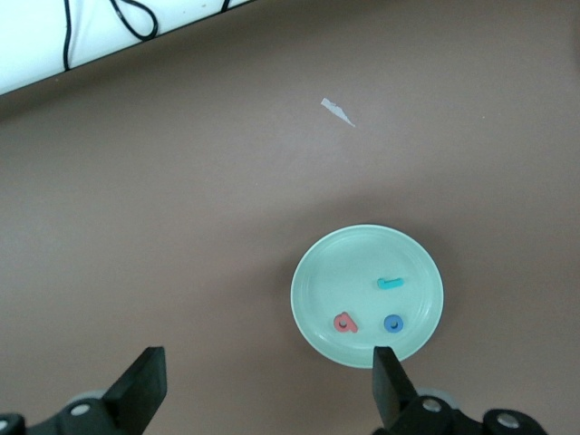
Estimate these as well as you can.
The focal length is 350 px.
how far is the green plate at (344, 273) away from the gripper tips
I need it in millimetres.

325

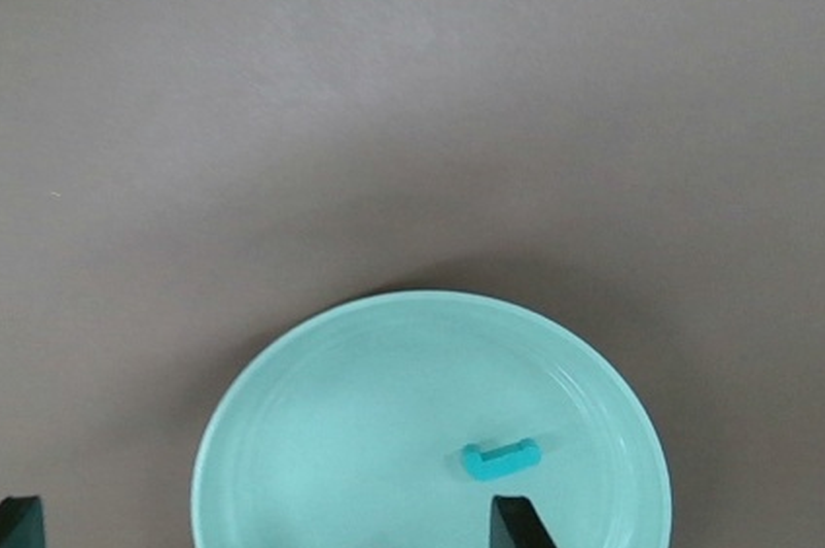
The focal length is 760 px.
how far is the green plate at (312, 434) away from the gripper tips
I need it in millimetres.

169

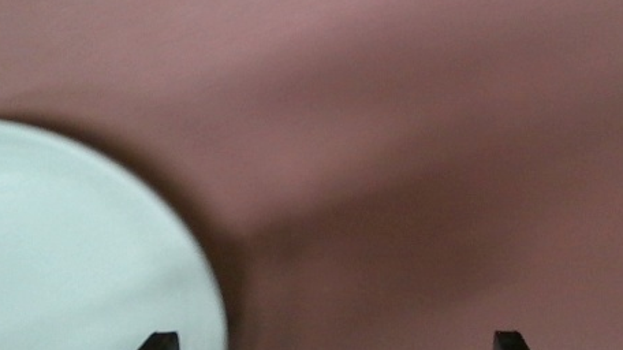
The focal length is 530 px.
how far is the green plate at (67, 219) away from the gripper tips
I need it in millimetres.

155

